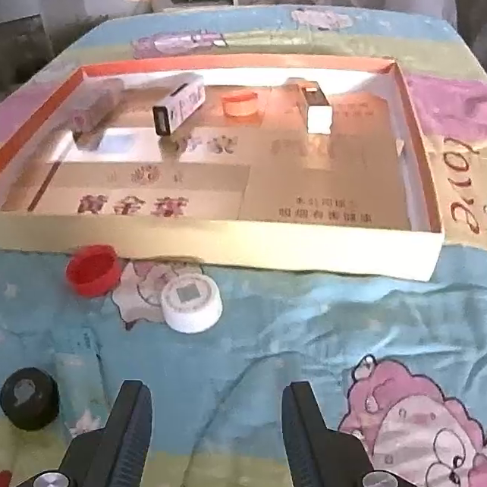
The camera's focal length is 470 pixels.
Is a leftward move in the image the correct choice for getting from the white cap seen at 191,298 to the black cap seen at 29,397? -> yes
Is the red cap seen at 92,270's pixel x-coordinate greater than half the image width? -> no
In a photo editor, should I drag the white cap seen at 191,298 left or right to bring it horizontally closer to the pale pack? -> left
